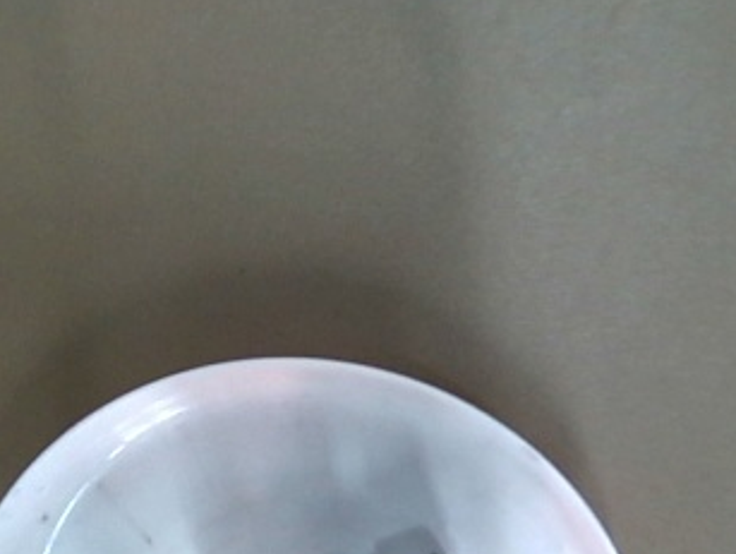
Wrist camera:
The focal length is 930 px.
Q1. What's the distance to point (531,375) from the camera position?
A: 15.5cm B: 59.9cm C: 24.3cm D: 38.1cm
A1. C

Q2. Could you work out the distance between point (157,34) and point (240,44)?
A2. 2.1cm.

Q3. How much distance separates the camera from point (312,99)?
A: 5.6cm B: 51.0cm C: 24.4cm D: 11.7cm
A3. C

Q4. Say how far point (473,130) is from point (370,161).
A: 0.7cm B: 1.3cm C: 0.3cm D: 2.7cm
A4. D

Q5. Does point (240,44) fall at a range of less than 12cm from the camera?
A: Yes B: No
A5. B

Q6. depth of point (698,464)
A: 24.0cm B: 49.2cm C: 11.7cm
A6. A

